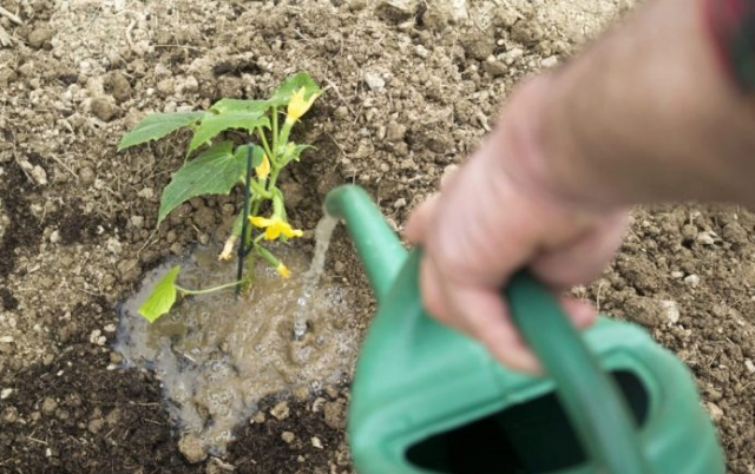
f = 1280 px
Question: Range to the thin plant stake near (244, 223)?
Answer: Around 116.8 cm.

Question: At what distance from the camera does the watering can spout near (368, 236) appear?
Answer: Roughly 92.4 cm.

Question: Camera-to-pixel (28, 318) range?
Answer: Approximately 126.1 cm.

